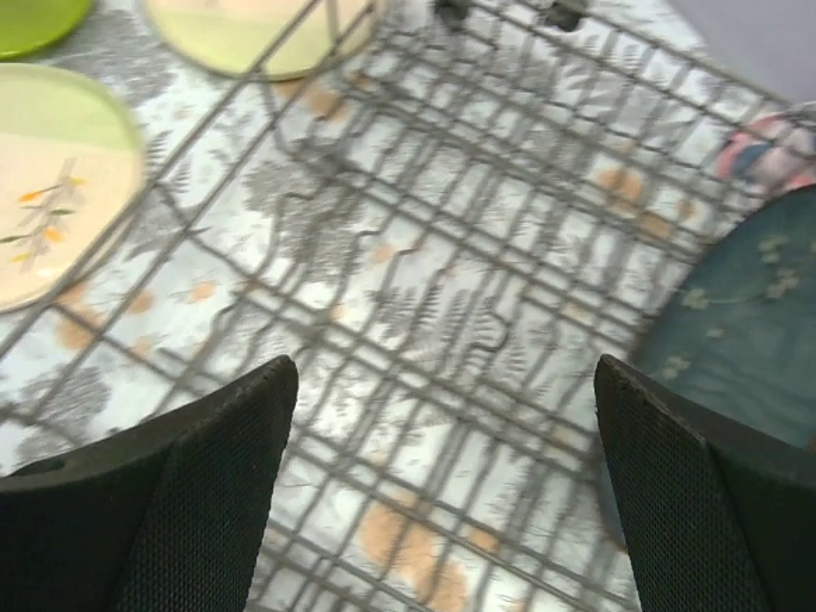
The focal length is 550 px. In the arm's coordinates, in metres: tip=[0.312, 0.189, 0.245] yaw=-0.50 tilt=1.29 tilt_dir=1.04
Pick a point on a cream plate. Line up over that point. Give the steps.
Cream plate: at (70, 143)
Spot straight below the gripper: (410, 468)
Error right in the image: about -0.264 m
Error up in the image: about 0.228 m
Image right, in the arm's axes = (cos(yaw), sin(yaw)) = (cos(-0.50), sin(-0.50)) = (0.878, -0.479)
Image up, in the arm's axes = (-sin(yaw), cos(yaw)) = (0.479, 0.878)
Move = error right * image right + error up * image up = -0.264 * (0.878, -0.479) + 0.228 * (0.479, 0.878) = (-0.123, 0.327) m
Goal = tip + move = (0.312, 0.189) + (-0.123, 0.327) = (0.189, 0.516) m
Length of the move = sqrt((-0.123)^2 + 0.327^2) = 0.349 m
Lined up before the move (within 0.02 m)? 0.349 >= 0.02, so no
